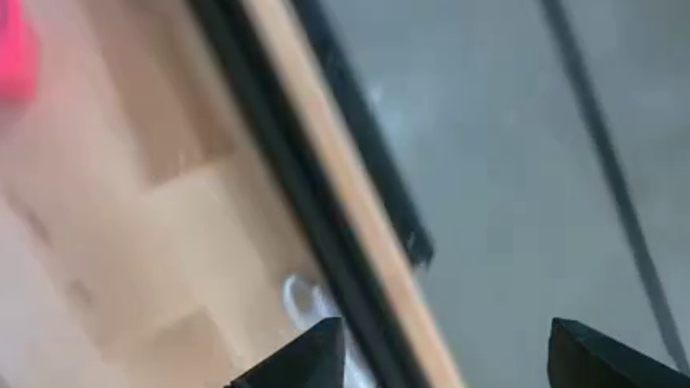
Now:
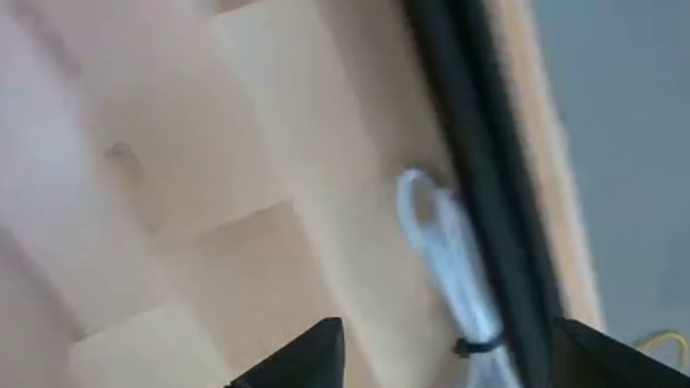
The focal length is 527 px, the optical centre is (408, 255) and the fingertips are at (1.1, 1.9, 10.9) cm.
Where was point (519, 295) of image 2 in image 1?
[387, 361]
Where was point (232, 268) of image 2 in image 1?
[162, 363]
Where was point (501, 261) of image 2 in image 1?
[367, 338]
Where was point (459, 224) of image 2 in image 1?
[331, 310]
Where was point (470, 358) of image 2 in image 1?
out of view
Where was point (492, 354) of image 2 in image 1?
out of view
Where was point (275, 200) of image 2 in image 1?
[193, 307]
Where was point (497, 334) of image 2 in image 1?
out of view
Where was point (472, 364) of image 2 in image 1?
out of view
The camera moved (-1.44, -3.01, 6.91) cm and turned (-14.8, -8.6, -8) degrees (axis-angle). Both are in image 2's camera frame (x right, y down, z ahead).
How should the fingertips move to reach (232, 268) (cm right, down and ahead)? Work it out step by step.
In image 1: (162, 363)
Lens distortion: small
With the camera's turn undone = (162, 363) rotated by (14.8, 8.6, 8) degrees = (252, 196)
Parallax in y = 196 - 268 = -72 px
Pixels from centre = 196 - 255 = -59 px
Depth = (focal length × move down - pixels from centre × move ahead) / parallax = (527 × (-3.01) - (-59) × 6.91) / (-72) = (-1586.27 - (-407.69)) / (-72) = -1178.58 / (-72) = 16.4 cm
Right of the camera = (x - centre x) × depth / focal length = (232 - 408) × 16.4 / 527 = -5.5 cm
Down from the camera = (y - centre y) × depth / focal length = (268 - 255) × 16.4 / 527 = 0.4 cm
Offset = (right, down, depth) - fingertips = (-5.5, 0.4, 16.4) - (1.1, 1.9, 10.9) = (-6.6, -1.5, 5.5) cm
Would closing now pinch that exact spot? no
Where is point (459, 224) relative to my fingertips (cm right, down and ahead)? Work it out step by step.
In image 1: (331, 310)
Lens distortion: small
With the camera's turn undone = (331, 310) rotated by (14.8, 8.6, 8) degrees = (413, 168)
Parallax in y = 168 - 224 = -56 px
Pixels from centre = 168 - 255 = -87 px
Depth = (focal length × move down - pixels from centre × move ahead) / parallax = (527 × (-3.01) - (-87) × 6.91) / (-56) = (-1586.27 - (-601.17)) / (-56) = -985.1 / (-56) = 17.6 cm
Right of the camera = (x - centre x) × depth / focal length = (459 - 408) × 17.6 / 527 = 1.7 cm
Down from the camera = (y - centre y) × depth / focal length = (224 - 255) × 17.6 / 527 = -1.0 cm
Offset = (right, down, depth) - fingertips = (1.7, -1.0, 17.6) - (1.1, 1.9, 10.9) = (0.6, -2.9, 6.7) cm
Would closing now pinch that exact spot? no
